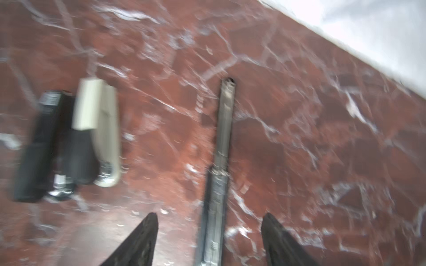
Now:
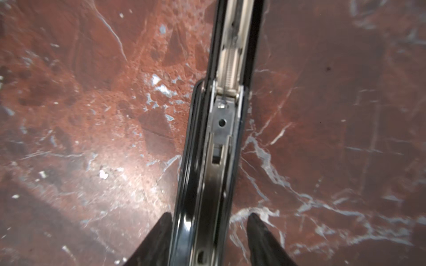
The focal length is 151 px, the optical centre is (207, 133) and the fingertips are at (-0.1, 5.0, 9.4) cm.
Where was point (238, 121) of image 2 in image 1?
[225, 185]
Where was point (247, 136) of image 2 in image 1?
[231, 190]
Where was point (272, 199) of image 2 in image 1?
[246, 222]
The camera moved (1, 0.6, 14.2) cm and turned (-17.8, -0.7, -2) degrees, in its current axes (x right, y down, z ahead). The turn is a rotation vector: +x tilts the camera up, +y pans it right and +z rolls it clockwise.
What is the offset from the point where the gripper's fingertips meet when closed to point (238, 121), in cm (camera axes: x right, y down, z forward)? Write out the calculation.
Same point in image 1: (225, 185)
Lens distortion: small, but non-square pixels can throw off triangulation
Depth by eye ≈ 7.7 cm
Right of the camera = (x - centre x) · depth / focal length = (238 - 207) · 7.7 / 151 = 1.6 cm
Down from the camera = (y - centre y) · depth / focal length = (121 - 133) · 7.7 / 151 = -0.6 cm
Offset = (right, down, depth) - fingertips = (1.6, -0.6, 7.7) - (-0.1, 5.0, 9.4) = (1.7, -5.6, -1.7) cm
Between the fingers? no
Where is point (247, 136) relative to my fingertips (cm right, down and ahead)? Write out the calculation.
Same point in image 1: (231, 190)
Lens distortion: small
Corrected for the turn = (231, 190) rotated by (17.8, 0.7, 2) degrees = (230, 141)
Disparity in x = 230 - 247 = -17 px
Pixels from centre = 230 - 207 = 23 px
Depth = (focal length · move right - pixels from centre · move ahead) / disparity = (151 · 1 - 23 · 14.2) / (-17) = (151 - 326.6) / (-17) = -175.6 / (-17) = 10.3 cm
Right of the camera = (x - centre x) · depth / focal length = (247 - 207) · 10.3 / 151 = 2.7 cm
Down from the camera = (y - centre y) · depth / focal length = (136 - 133) · 10.3 / 151 = 0.2 cm
Offset = (right, down, depth) - fingertips = (2.7, 0.2, 10.3) - (-0.1, 5.0, 9.4) = (2.8, -4.8, 0.9) cm
Between the fingers? no
